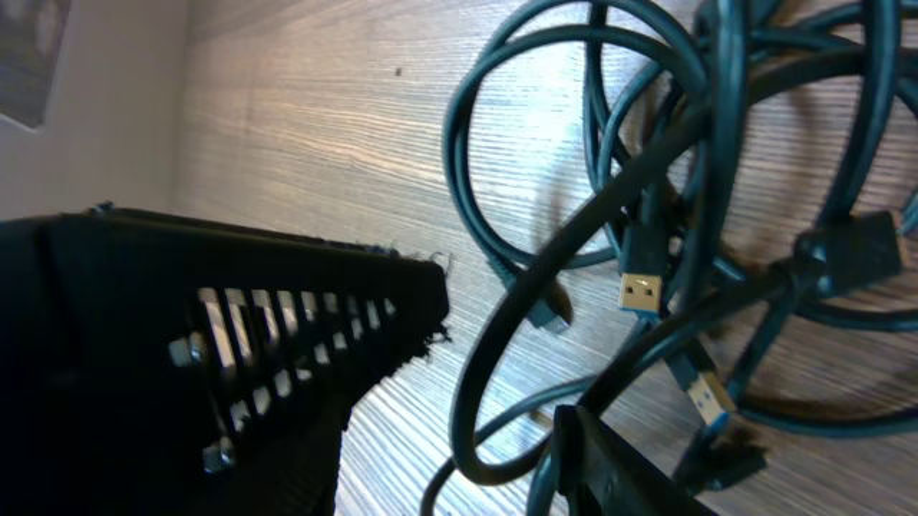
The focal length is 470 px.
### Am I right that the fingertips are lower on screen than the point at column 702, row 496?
no

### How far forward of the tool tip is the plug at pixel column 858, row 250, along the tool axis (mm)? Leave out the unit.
37

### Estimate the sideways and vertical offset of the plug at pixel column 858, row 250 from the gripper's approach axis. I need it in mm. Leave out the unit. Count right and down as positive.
(104, -23)

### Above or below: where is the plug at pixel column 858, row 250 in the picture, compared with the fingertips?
above

